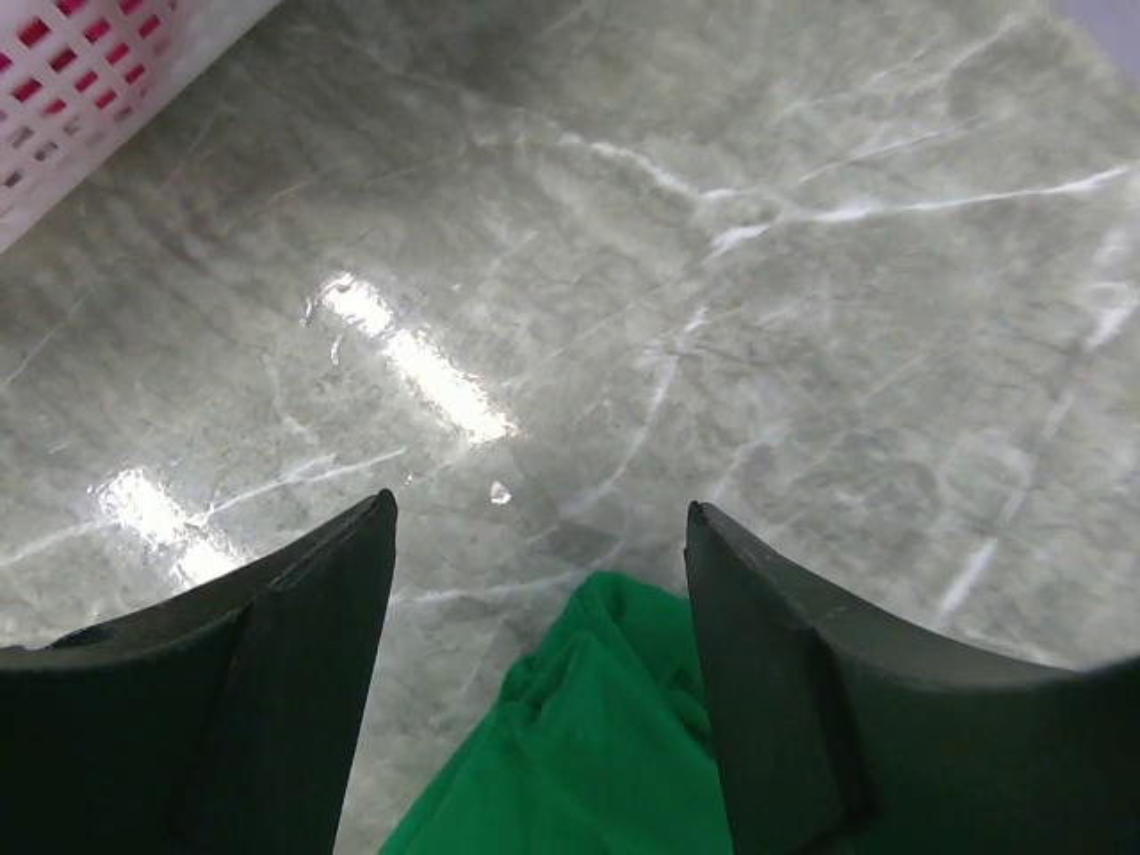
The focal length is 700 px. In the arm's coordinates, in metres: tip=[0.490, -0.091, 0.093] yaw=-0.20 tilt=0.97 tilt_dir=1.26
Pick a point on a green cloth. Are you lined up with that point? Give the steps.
Green cloth: pixel (588, 757)
Spot straight below the gripper: (515, 505)
Gap right in the picture ≈ 0.019 m
Gap up in the picture ≈ -0.069 m
Picture right, in the arm's axes = (cos(yaw), sin(yaw)) = (cos(-0.20), sin(-0.20)) = (0.980, -0.199)
Picture up, in the arm's axes = (-sin(yaw), cos(yaw)) = (0.199, 0.980)
Move = gap right × picture right + gap up × picture up = 0.019 × (0.980, -0.199) + (-0.069) × (0.199, 0.980) = (0.005, -0.071) m
Goal = tip + move = (0.490, -0.091) + (0.005, -0.071) = (0.495, -0.162) m
Length of the move = √(0.005² + (-0.071)²) = 0.071 m
Lined up (within 0.02 m)? 0.071 ≥ 0.02, so no
